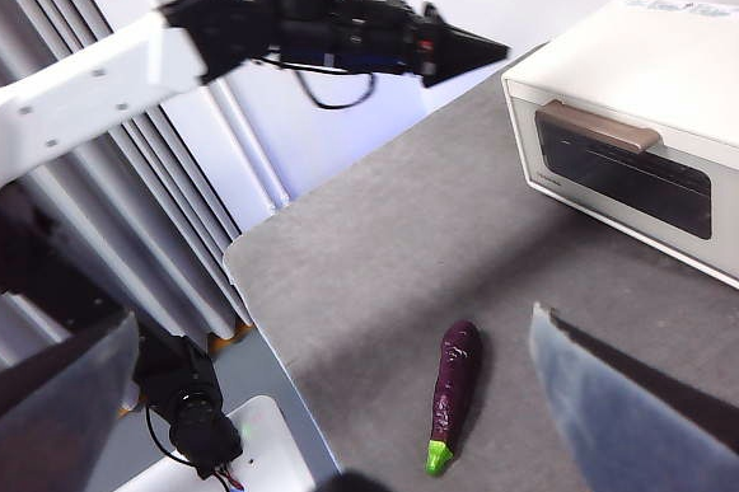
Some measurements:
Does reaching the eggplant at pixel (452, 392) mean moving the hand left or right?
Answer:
Right for the eggplant at pixel (452, 392).
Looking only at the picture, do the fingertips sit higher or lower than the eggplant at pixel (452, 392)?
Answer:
The fingertips are higher in the picture.
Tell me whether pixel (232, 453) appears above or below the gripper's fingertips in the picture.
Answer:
Pixel (232, 453) appears below the gripper's fingertips in the picture.
